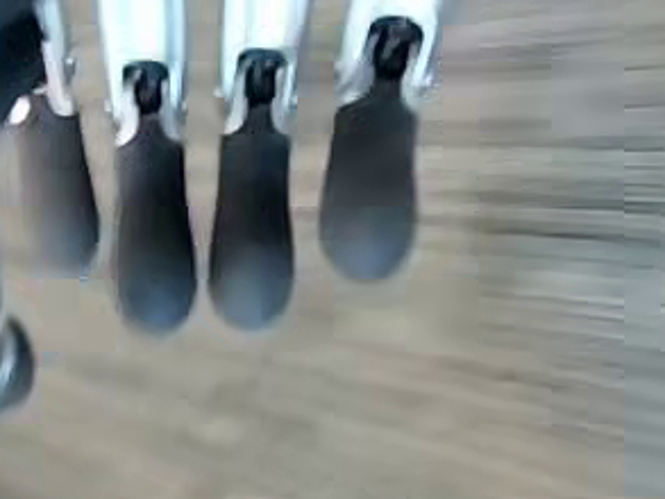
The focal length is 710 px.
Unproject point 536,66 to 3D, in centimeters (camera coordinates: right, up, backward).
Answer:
(16.0, 15.0, -63.1)

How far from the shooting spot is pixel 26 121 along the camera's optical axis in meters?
0.14

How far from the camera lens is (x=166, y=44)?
0.417 ft

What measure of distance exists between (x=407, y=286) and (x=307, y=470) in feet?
0.63

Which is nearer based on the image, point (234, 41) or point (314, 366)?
point (234, 41)

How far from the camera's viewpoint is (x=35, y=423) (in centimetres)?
82.9

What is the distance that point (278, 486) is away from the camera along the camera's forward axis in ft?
2.27

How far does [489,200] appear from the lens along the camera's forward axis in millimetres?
638

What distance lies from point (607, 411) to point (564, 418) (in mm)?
30

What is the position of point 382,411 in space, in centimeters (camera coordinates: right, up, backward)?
(3.9, -13.9, -65.9)

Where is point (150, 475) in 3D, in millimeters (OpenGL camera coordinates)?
(-191, -241, -755)

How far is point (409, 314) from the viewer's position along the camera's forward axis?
0.66 meters

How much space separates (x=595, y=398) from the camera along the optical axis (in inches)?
23.75

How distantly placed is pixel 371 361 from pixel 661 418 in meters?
0.21

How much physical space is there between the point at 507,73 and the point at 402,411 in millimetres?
297

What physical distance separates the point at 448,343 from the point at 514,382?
56 millimetres

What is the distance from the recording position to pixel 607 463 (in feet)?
1.97

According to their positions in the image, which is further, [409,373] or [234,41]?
[409,373]

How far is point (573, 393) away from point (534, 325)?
0.06 meters

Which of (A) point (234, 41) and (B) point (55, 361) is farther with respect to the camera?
(B) point (55, 361)

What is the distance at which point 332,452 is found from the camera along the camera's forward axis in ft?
2.21
